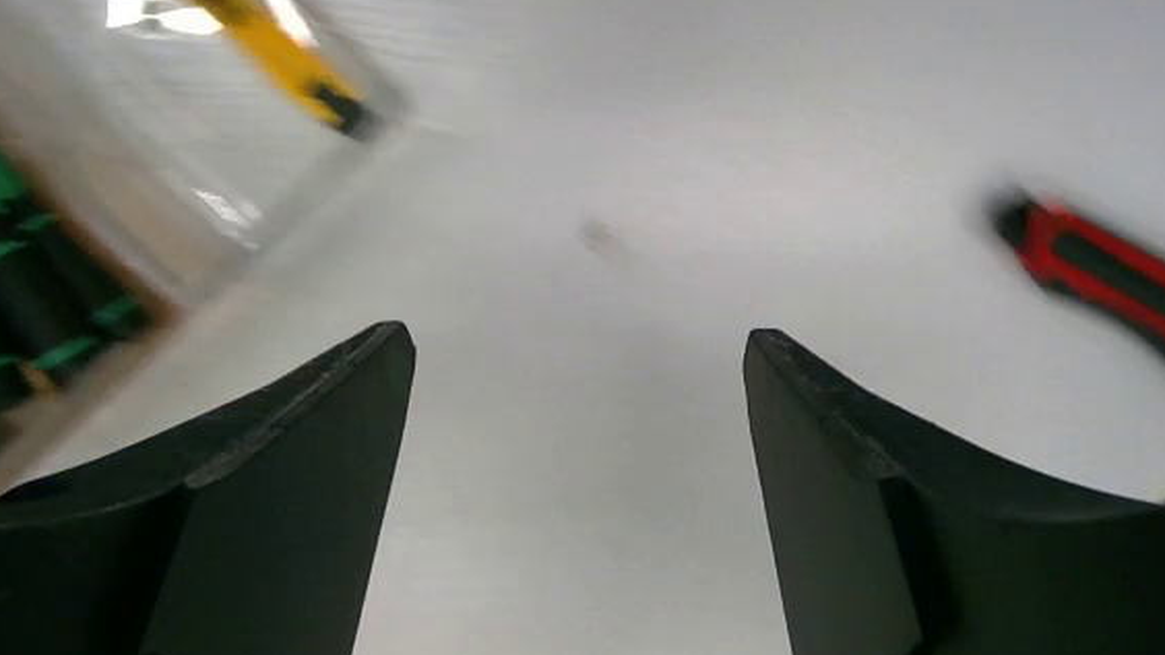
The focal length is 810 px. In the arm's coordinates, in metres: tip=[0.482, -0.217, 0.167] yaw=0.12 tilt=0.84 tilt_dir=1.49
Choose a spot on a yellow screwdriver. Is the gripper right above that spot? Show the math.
Yellow screwdriver: at (236, 21)
Going straight down, the gripper lands at: (507, 272)
Gap right in the image: about -0.088 m
Gap up in the image: about 0.083 m
Image right, in the arm's axes = (cos(yaw), sin(yaw)) = (cos(0.12), sin(0.12)) = (0.993, 0.120)
Image up, in the arm's axes = (-sin(yaw), cos(yaw)) = (-0.120, 0.993)
Move = gap right * image right + gap up * image up = -0.088 * (0.993, 0.120) + 0.083 * (-0.120, 0.993) = (-0.097, 0.072) m
Goal = tip + move = (0.482, -0.217) + (-0.097, 0.072) = (0.385, -0.145) m
Distance to move = sqrt((-0.097)^2 + 0.072^2) = 0.121 m
Lined up (within 0.02 m)? 0.121 >= 0.02, so no
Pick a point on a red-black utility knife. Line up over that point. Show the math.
Red-black utility knife: at (1139, 296)
Going straight down, the gripper lands at: (507, 272)
Gap right in the image: about 0.239 m
Gap up in the image: about -0.011 m
Image right, in the arm's axes = (cos(yaw), sin(yaw)) = (cos(0.12), sin(0.12)) = (0.993, 0.120)
Image up, in the arm's axes = (-sin(yaw), cos(yaw)) = (-0.120, 0.993)
Move = gap right * image right + gap up * image up = 0.239 * (0.993, 0.120) + (-0.011) * (-0.120, 0.993) = (0.239, 0.018) m
Goal = tip + move = (0.482, -0.217) + (0.239, 0.018) = (0.721, -0.199) m
Distance to move = sqrt(0.239^2 + 0.018^2) = 0.240 m
Lined up to begin with (within 0.02 m)? 0.240 >= 0.02, so no
